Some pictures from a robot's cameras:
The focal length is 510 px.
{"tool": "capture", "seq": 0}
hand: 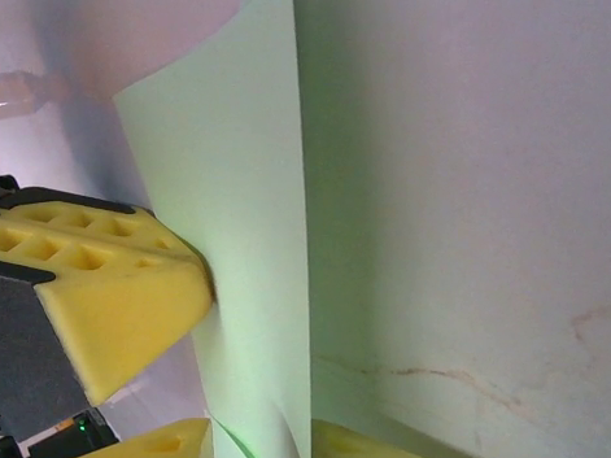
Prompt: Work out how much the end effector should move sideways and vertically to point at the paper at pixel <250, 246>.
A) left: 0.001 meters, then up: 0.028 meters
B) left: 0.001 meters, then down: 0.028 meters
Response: A)

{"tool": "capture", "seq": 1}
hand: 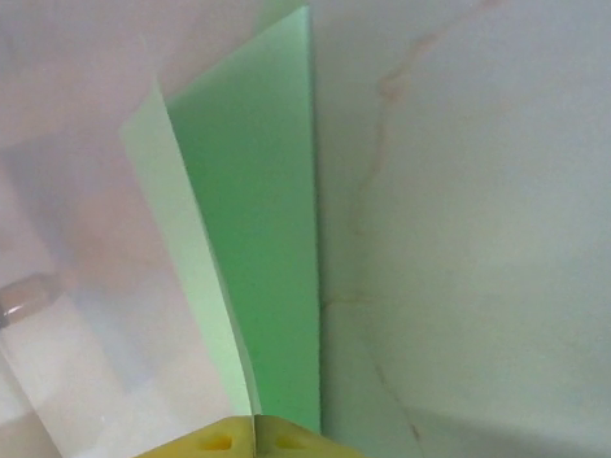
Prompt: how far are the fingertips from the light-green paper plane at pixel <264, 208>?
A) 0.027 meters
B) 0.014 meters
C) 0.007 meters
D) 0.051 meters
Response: D)

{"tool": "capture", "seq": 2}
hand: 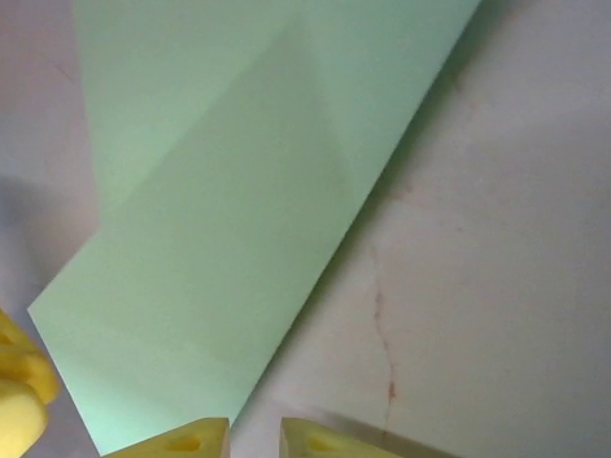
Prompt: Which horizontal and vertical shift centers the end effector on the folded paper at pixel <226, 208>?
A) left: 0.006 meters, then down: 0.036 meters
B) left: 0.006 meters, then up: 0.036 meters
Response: B)

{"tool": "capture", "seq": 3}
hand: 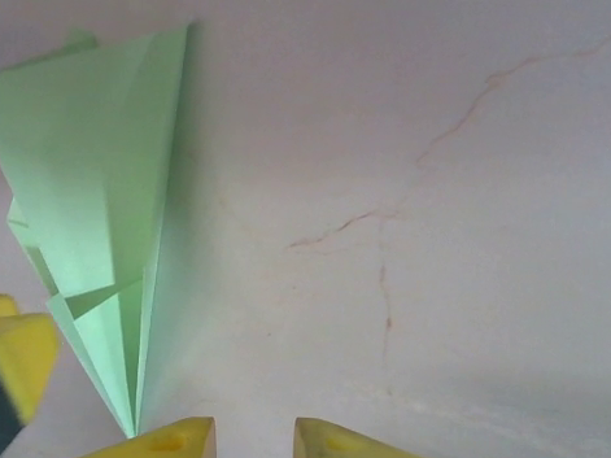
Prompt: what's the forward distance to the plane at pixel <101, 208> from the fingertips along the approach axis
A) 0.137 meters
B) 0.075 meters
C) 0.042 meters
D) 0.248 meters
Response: A)

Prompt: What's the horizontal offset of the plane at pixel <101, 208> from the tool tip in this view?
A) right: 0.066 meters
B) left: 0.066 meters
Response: B)

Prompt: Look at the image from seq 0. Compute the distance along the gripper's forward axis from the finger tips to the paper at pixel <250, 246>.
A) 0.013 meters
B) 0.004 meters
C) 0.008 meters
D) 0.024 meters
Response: D)

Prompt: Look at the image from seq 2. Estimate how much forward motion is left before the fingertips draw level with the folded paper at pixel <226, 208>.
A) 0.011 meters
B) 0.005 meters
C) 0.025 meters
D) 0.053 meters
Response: C)

